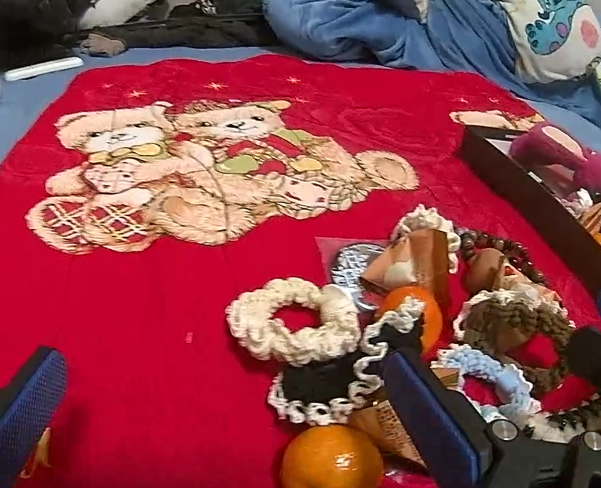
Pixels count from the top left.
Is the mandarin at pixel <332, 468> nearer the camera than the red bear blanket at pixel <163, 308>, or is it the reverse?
mandarin
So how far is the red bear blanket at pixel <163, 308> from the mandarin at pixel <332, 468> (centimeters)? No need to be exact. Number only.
12
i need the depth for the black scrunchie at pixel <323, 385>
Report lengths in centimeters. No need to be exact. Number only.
15
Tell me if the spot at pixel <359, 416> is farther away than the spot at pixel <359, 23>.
no
